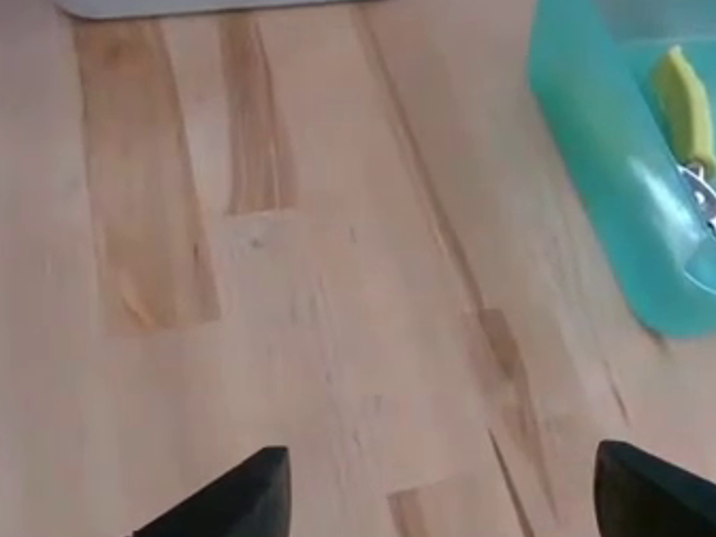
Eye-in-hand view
my fingertips and the teal tray at (x=629, y=263), less than 10 cm apart? Answer: no
